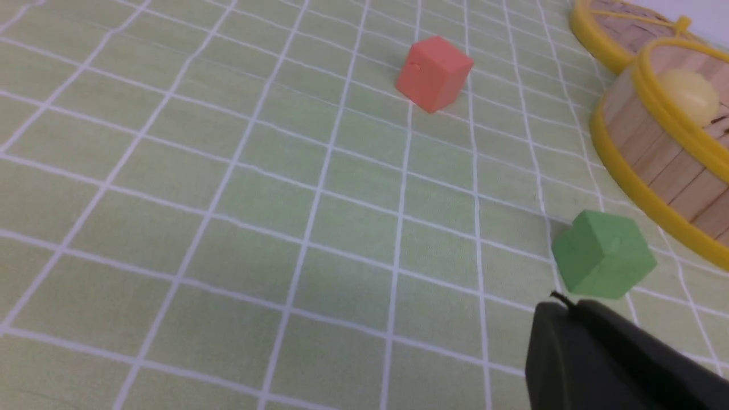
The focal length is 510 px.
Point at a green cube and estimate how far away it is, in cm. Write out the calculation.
Pixel: (603, 257)
Opposite edges: (565, 285), (636, 224)
Apparent size = √((636 - 565)² + (285 - 224)²) = 94 px
Actual size ≈ 5.3 cm
Depth = focal length × actual size / apparent size = 510 × 5.3 / 94 = 28.8 cm
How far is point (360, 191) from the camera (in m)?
0.292
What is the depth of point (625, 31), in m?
0.552
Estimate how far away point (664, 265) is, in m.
0.337
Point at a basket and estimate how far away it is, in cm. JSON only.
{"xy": [664, 155], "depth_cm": 35.5}
